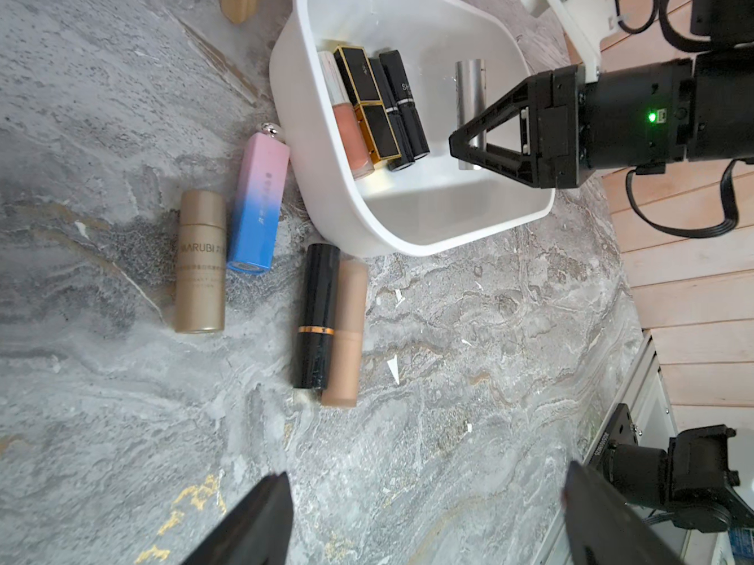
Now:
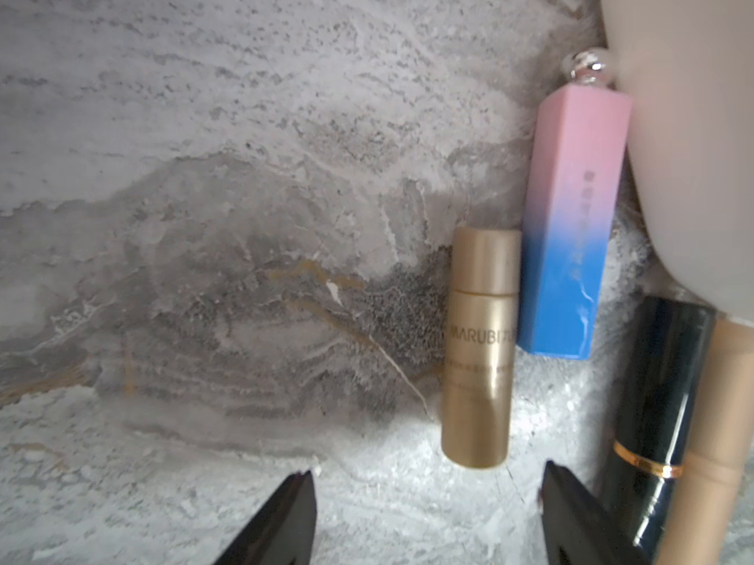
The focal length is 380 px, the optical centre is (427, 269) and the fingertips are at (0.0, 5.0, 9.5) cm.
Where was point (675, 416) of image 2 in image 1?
[321, 295]
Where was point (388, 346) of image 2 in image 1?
[129, 270]
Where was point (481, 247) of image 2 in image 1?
[201, 199]
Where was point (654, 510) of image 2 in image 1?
[318, 353]
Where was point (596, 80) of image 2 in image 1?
[274, 136]
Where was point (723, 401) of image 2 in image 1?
[348, 299]
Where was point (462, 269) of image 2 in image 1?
[188, 212]
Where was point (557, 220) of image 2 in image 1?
[251, 194]
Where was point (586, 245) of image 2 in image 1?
[267, 207]
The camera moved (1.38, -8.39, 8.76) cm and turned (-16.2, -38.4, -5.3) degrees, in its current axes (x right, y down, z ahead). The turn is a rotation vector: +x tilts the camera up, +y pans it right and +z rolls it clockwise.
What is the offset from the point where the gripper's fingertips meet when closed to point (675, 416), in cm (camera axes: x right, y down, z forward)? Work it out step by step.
Same point in image 1: (321, 295)
Lens distortion: small
With the camera's turn undone = (321, 295) rotated by (16.2, 38.4, 5.3) degrees = (592, 183)
Disparity in y = 183 − 416 = -233 px
Pixels from centre = 183 − 269 = -86 px
Depth = (focal length × move down − pixels from centre × move ahead) / disparity = (380 × (-8.39) − (-86) × 8.76) / (-233) = (-3188.2 − (-753.36)) / (-233) = -2434.84 / (-233) = 10.4 cm
Right of the camera ≈ 6.8 cm
Down from the camera ≈ 3.8 cm
Offset = (right, down, depth) − fingertips = (6.8, 3.8, 10.4) − (0.0, 5.0, 9.5) = (6.8, -1.2, 0.9) cm
Between the fingers? no
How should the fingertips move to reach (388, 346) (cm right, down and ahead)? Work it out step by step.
Same point in image 1: (129, 270)
Lens distortion: small
With the camera's turn undone = (129, 270) rotated by (16.2, 38.4, 5.3) degrees = (431, 156)
Disparity in y = 156 − 346 = -190 px
Pixels from centre = 156 − 269 = -113 px
Depth = (focal length × move down − pixels from centre × move ahead) / disparity = (380 × (-8.39) − (-113) × 8.76) / (-190) = (-3188.2 − (-989.88)) / (-190) = -2198.32 / (-190) = 11.6 cm
Right of the camera ≈ -1.2 cm
Down from the camera ≈ 2.2 cm
Offset = (right, down, depth) − fingertips = (-1.2, 2.2, 11.6) − (0.0, 5.0, 9.5) = (-1.2, -2.8, 2.1) cm
Between the fingers? no
